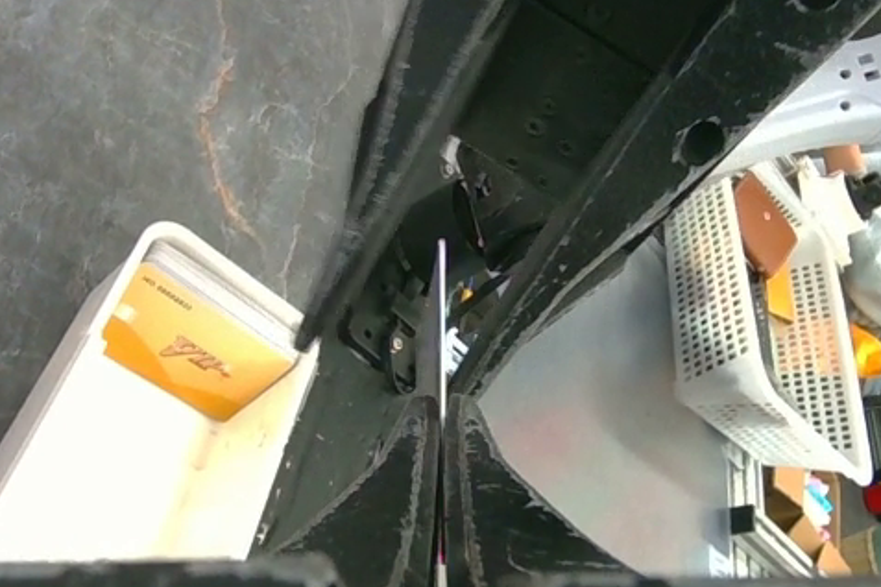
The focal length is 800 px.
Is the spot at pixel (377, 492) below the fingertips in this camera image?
yes
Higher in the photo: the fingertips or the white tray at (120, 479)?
the fingertips
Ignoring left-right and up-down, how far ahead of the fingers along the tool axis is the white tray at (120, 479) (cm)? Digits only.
8.5
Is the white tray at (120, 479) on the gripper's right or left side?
left
